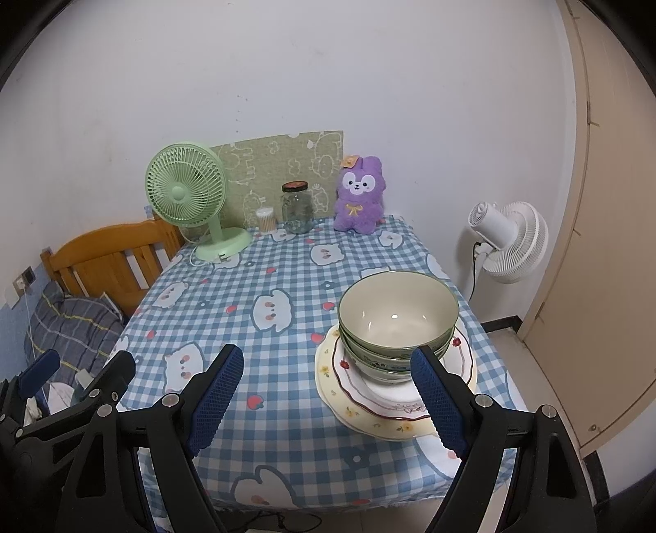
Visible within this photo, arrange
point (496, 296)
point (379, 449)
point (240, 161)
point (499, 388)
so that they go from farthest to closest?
point (496, 296), point (240, 161), point (499, 388), point (379, 449)

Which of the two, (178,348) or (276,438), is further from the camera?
(178,348)

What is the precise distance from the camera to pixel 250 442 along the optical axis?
0.834ft

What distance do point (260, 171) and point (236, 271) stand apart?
320 millimetres

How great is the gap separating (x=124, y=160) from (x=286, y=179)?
579 millimetres

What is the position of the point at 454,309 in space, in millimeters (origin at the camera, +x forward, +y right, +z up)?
(230, 129, -28)

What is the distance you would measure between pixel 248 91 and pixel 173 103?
9.35 inches

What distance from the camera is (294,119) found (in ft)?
1.965

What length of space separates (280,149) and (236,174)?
0.151 metres

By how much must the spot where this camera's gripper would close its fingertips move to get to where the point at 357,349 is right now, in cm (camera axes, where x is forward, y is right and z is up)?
(10.1, 2.8, -2.7)

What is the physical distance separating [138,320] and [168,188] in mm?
297

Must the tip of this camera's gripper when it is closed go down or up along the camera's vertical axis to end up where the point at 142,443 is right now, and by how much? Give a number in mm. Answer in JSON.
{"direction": "down", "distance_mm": 21}

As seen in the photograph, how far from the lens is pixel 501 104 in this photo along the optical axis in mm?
551

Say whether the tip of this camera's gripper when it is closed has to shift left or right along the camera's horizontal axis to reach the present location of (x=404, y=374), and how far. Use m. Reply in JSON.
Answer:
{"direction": "right", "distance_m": 0.074}

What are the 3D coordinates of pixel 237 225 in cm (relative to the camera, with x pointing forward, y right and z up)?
(77.0, -28.7, 18.0)

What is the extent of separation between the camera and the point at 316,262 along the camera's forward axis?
1.901 feet

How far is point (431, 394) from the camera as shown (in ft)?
0.297

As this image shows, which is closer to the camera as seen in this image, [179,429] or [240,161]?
[179,429]

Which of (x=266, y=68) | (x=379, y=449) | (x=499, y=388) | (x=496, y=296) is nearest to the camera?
(x=379, y=449)

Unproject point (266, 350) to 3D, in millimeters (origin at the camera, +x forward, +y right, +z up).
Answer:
(376, -93, -108)

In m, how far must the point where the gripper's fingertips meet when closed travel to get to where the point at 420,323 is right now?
0.184

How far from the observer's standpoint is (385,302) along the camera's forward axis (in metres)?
0.298

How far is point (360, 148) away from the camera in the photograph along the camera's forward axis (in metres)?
0.663

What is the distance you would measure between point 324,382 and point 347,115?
67.2 cm

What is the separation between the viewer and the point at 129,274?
2.632 feet

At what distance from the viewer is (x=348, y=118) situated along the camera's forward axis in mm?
607

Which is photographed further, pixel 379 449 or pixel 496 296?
pixel 496 296
